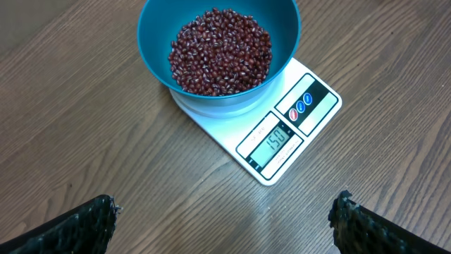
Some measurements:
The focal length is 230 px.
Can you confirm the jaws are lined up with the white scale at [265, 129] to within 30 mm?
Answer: No.
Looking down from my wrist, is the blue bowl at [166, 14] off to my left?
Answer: Yes.
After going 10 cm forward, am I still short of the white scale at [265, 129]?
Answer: Yes.
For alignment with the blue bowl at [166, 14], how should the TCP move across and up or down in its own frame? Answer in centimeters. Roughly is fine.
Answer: Left 7 cm / up 7 cm.
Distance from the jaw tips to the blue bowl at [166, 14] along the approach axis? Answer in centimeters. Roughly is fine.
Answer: 23 cm.
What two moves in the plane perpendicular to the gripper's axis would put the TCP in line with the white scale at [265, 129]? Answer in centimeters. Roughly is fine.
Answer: Right 5 cm / down 5 cm.
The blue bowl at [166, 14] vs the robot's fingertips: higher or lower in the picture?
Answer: Higher.
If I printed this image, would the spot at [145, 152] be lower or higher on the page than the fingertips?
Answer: Higher.
